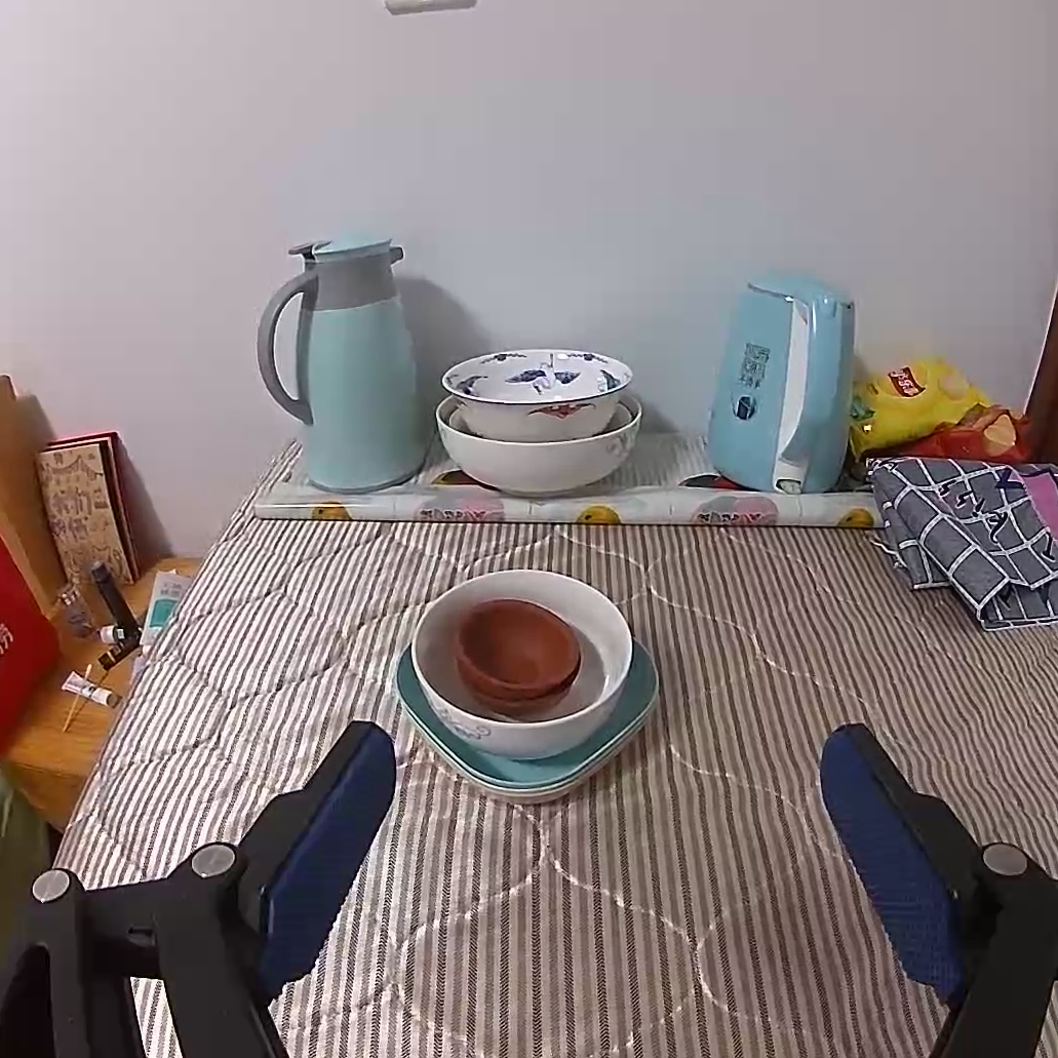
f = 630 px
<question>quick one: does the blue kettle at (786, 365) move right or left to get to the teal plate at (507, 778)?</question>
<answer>left</answer>
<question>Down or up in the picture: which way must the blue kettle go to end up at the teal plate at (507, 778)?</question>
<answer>down</answer>
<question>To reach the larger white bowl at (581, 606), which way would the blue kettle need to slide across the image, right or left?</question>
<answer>left</answer>
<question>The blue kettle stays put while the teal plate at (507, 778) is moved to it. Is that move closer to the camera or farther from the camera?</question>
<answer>farther</answer>
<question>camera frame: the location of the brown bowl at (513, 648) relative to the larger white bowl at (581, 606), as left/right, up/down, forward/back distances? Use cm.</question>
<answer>left: 3.9 cm / down: 2.3 cm / back: 1.5 cm</answer>
